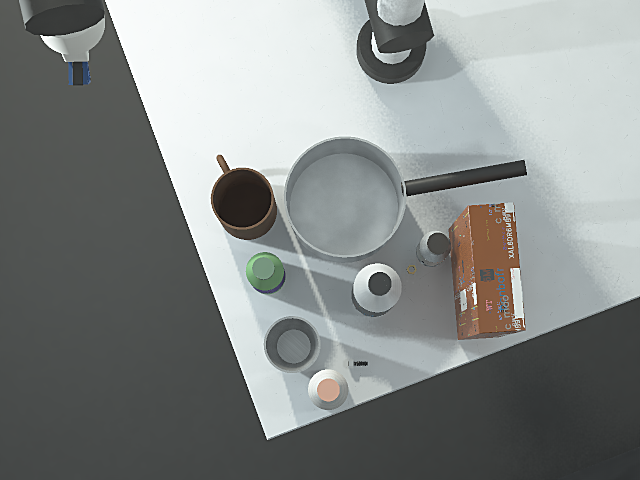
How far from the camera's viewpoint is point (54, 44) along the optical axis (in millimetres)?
1185

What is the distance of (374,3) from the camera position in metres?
1.475

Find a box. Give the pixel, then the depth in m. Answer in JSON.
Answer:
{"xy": [486, 272], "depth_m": 1.404}

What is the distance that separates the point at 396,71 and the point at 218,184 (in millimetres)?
315

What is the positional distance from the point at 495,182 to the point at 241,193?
37.4 cm

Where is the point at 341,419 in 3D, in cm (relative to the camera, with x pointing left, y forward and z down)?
(-4.7, 245.8, 39.5)

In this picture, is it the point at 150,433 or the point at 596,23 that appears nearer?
the point at 596,23

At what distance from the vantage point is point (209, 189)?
1644 mm

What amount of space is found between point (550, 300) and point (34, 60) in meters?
1.454

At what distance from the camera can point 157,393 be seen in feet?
8.092

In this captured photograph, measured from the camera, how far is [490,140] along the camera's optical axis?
5.421ft

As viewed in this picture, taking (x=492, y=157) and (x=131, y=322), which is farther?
(x=131, y=322)

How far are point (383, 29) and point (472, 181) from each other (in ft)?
0.796

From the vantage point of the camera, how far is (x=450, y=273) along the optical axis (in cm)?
162.8

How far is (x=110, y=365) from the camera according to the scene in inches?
97.43

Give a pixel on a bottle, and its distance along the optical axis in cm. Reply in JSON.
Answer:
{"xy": [376, 290], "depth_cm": 142.5}

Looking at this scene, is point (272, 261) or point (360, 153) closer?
point (272, 261)

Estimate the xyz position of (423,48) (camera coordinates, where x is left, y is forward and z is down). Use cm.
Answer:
(-15.1, 163.4, -28.0)

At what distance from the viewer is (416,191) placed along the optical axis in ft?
5.077
